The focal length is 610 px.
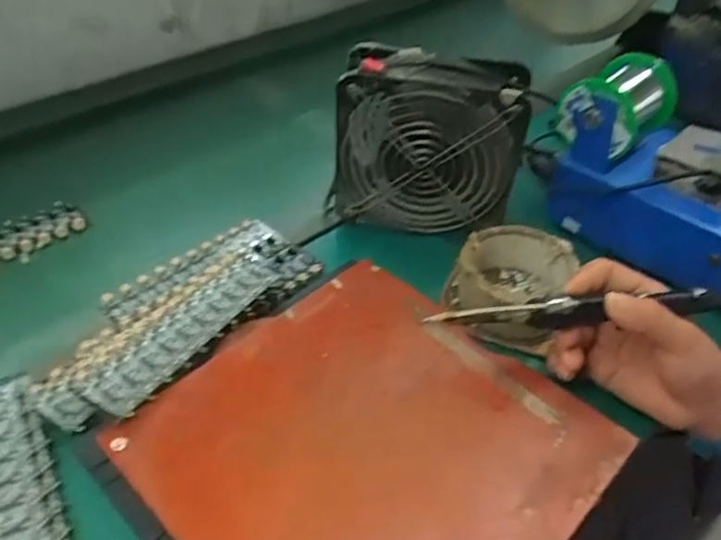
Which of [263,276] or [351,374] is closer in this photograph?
[351,374]

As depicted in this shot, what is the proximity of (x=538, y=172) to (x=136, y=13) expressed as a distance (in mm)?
670

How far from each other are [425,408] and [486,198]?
20.7 centimetres

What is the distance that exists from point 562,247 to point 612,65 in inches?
6.97

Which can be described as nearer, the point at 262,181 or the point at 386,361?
the point at 386,361

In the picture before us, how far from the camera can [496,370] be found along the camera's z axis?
0.40 meters

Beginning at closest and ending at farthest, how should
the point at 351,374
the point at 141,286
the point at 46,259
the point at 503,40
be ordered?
1. the point at 351,374
2. the point at 141,286
3. the point at 46,259
4. the point at 503,40

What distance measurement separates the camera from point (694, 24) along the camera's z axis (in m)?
0.70

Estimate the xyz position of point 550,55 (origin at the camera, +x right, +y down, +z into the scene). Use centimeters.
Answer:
(33.7, -38.0, 108.6)

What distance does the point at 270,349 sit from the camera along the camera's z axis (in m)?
0.41

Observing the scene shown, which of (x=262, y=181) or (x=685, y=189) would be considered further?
(x=262, y=181)

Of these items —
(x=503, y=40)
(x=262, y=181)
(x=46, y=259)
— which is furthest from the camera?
(x=503, y=40)

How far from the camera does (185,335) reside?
410mm

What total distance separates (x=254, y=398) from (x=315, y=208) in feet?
1.49

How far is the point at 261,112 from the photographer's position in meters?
0.75

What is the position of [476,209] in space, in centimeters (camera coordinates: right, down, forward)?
(9.9, -5.2, 52.4)

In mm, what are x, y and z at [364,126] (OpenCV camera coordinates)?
(3, -115, 489)

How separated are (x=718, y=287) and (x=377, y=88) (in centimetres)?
29.2

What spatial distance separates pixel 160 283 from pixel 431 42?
0.70m

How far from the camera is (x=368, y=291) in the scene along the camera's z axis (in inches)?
17.92

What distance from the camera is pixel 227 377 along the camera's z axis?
387mm

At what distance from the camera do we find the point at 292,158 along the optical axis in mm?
765

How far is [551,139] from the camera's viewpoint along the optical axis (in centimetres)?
59.3
